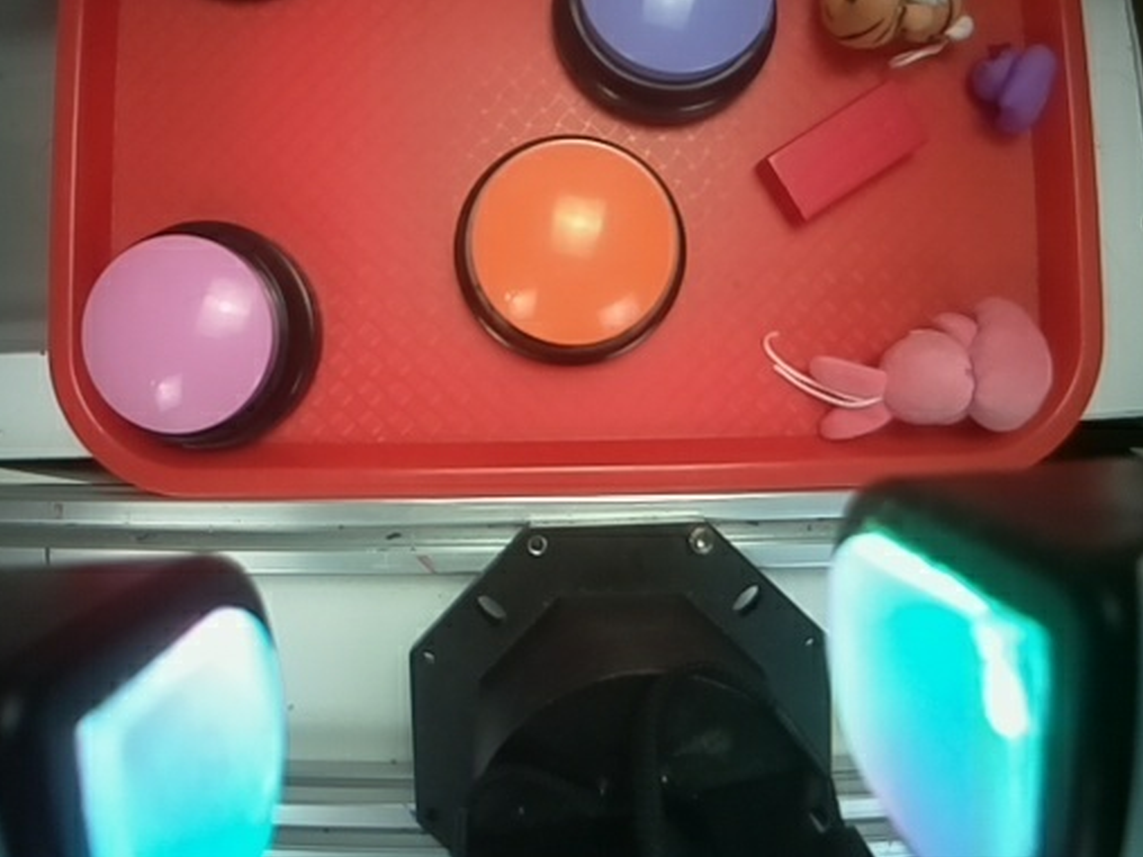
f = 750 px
If the tray located at (329,118) were pushed sideways toward the image's middle, would it go right or left?
Right
If an object at the centre and the pink button located at (178,327) were listed from right to left, would the pink button located at (178,327) be listed before or after the centre object?
After
